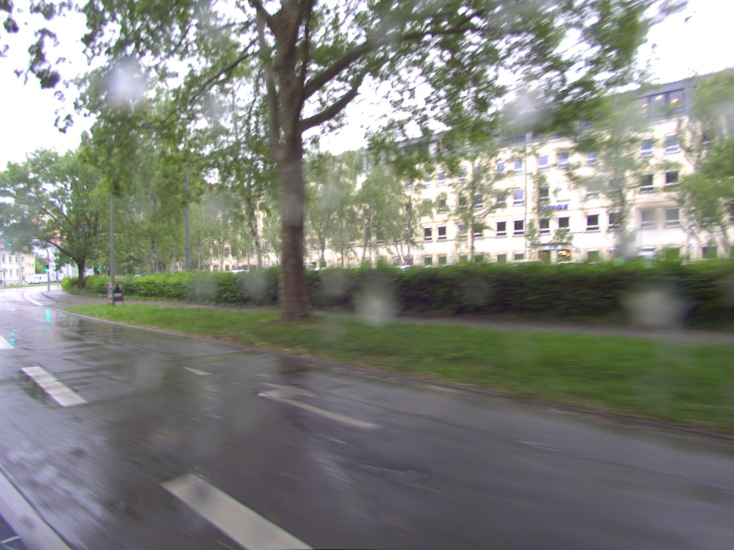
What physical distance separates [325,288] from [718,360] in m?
12.5

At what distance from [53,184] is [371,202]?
25935mm

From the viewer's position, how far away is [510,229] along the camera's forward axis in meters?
57.2

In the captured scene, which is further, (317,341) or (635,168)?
(635,168)

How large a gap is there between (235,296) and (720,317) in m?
17.5

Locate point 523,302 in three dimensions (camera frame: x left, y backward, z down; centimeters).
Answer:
(-442, -1333, 76)

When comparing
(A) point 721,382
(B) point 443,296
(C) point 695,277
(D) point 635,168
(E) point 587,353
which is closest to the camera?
(A) point 721,382

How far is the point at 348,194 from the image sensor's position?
3529 centimetres

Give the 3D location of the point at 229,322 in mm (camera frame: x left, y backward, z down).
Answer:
(4160, -13521, 1390)

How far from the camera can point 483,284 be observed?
14.0 meters

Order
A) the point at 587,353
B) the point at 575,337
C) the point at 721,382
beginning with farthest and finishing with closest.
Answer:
the point at 575,337
the point at 587,353
the point at 721,382

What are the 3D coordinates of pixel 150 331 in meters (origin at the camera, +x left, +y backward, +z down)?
(6.60, -13.52, 1.68)

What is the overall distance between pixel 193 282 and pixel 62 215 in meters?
23.4

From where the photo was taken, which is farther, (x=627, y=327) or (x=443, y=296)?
(x=443, y=296)

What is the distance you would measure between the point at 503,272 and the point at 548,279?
119 cm

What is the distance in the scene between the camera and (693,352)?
811 cm

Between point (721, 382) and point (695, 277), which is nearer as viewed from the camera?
point (721, 382)

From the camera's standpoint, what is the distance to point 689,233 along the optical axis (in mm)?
47267

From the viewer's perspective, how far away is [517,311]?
44.4 ft

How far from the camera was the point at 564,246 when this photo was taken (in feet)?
150

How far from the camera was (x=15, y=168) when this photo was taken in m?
34.8

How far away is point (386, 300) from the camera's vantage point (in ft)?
52.8

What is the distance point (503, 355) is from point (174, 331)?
9355mm
